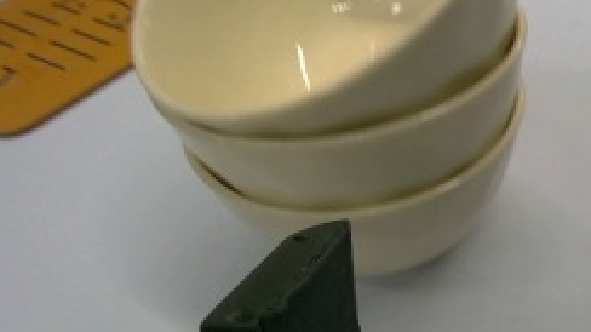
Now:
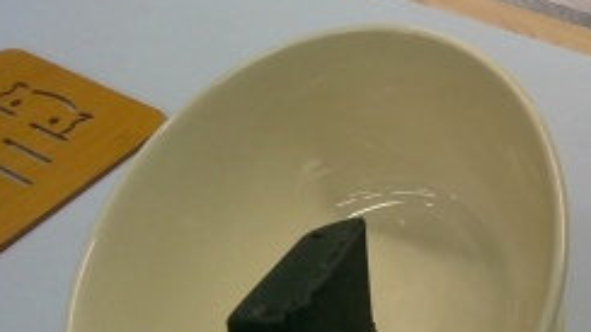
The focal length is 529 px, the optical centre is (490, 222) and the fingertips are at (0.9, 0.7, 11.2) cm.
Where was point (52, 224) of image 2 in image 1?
[112, 87]
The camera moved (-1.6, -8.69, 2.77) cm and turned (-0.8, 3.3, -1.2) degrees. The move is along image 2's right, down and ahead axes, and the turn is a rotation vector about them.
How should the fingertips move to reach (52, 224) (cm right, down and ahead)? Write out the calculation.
Match in image 1: (112, 87)
Lens distortion: small
With the camera's turn undone = (112, 87) rotated by (0.8, -3.3, 1.2) degrees = (66, 64)
Shift in y = 64 − 224 = -160 px
Pixels from centre = 64 − 222 = -158 px
Depth = (focal length × move down − pixels from centre × move ahead) / shift = (529 × (-8.69) − (-158) × 2.77) / (-160) = (-4597.01 − (-437.66)) / (-160) = -4159.35 / (-160) = 26.0 cm
Right of the camera ≈ -21.8 cm
Down from the camera ≈ 0.1 cm
Offset = (right, down, depth) − fingertips = (-21.8, 0.1, 26.0) − (0.9, 0.7, 11.2) = (-22.7, -0.6, 14.8) cm
Between the fingers? no
